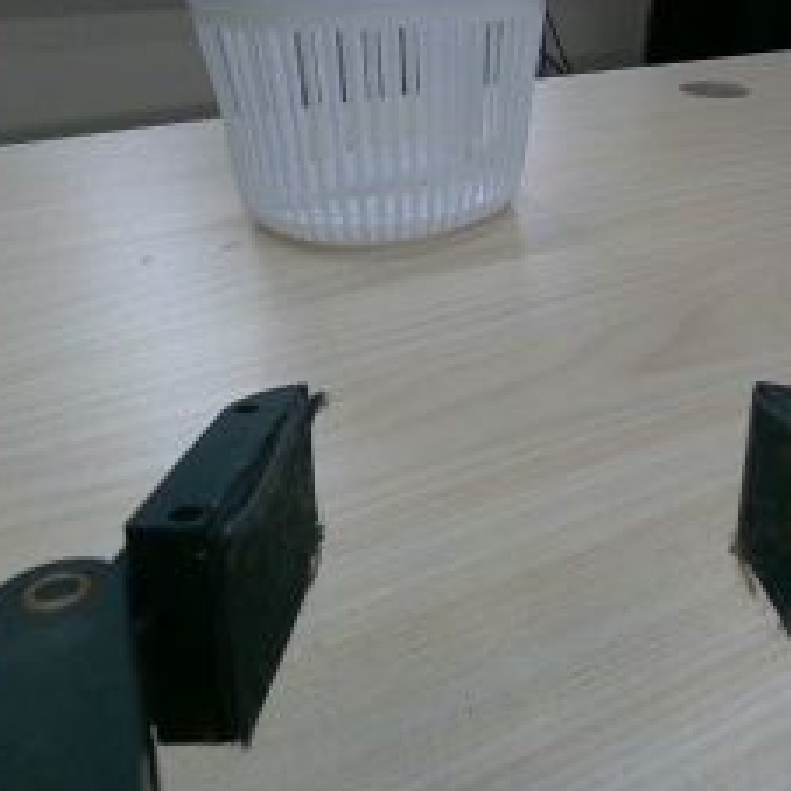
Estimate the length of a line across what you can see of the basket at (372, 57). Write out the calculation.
Real size ≈ 12.5 cm
Edges: (218, 103), (530, 103)
Apparent size = 530 − 218 = 312 px
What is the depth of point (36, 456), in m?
0.20
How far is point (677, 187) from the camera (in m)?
0.39
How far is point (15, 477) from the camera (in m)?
0.20
